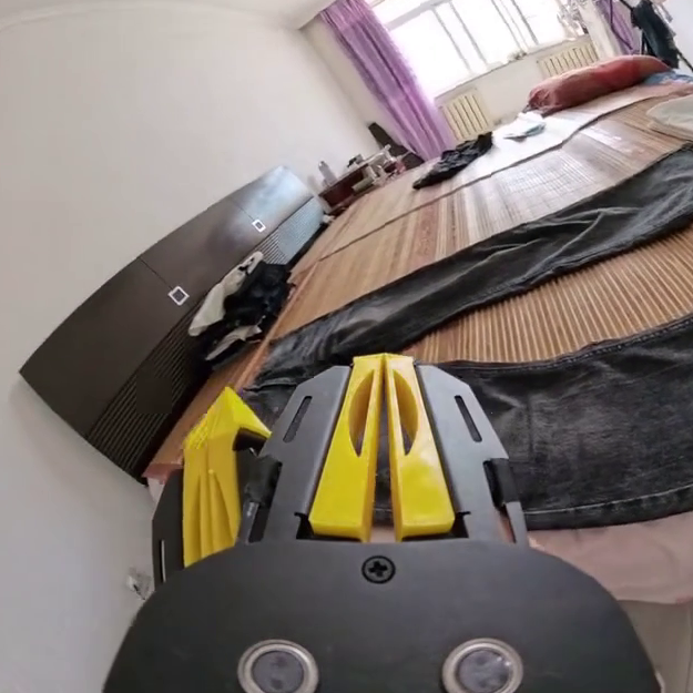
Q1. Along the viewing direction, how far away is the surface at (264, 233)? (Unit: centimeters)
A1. 175.0 centimeters

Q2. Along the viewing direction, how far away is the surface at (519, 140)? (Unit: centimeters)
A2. 98.0 centimeters

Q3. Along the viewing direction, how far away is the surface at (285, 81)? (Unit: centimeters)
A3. 243.1 centimeters

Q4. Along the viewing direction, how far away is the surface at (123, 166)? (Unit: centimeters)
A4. 125.9 centimeters

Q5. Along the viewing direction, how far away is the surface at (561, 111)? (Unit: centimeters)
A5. 87.1 centimeters

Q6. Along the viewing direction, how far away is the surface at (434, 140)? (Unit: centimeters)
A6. 331.2 centimeters

